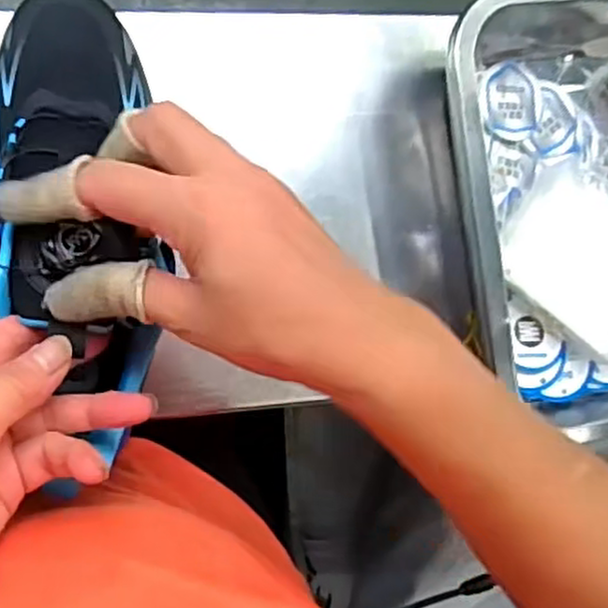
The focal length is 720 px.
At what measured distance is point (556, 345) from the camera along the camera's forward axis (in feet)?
1.592

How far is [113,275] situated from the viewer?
0.861 feet

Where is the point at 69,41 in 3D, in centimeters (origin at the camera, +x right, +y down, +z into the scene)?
(-11.9, -13.0, 35.3)

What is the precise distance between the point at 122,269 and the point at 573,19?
0.399 m

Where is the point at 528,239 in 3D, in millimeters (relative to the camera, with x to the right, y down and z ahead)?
(132, -37, 491)

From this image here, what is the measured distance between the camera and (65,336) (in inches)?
10.57

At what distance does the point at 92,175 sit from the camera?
0.253 metres

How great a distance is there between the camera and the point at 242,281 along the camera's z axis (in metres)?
0.240

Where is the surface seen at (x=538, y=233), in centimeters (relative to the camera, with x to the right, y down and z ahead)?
(13.7, -4.0, 49.0)

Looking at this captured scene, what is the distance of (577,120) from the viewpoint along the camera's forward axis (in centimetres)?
52.9

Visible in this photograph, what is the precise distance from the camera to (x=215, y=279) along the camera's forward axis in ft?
0.795

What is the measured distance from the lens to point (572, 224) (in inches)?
19.26

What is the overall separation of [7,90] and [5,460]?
0.615 feet

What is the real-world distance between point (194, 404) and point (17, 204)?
0.202 m

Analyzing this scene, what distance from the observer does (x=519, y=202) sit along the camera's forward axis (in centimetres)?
49.5
